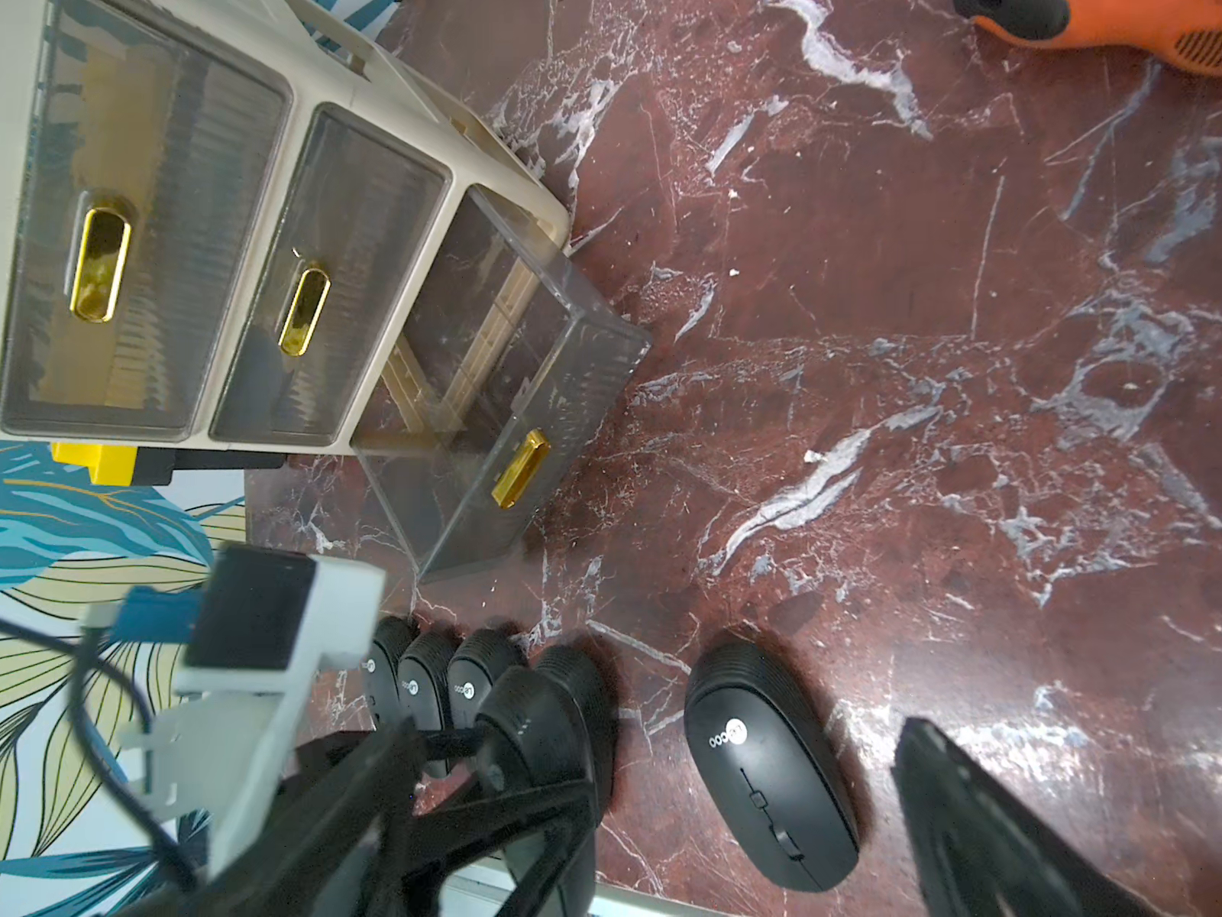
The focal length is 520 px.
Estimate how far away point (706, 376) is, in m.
0.282
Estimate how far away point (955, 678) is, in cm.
20.7
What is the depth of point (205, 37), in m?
0.193
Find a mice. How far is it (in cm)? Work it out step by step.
Location: (754, 733)
Edge pixels: (713, 798), (827, 740)
Size in the image = √((827 − 713)² + (798 − 740)²) = 128 px
Real size ≈ 5.8 cm
Depth = focal length × real size ÷ size in the image = 520 × 5.8 ÷ 128 = 23.6 cm
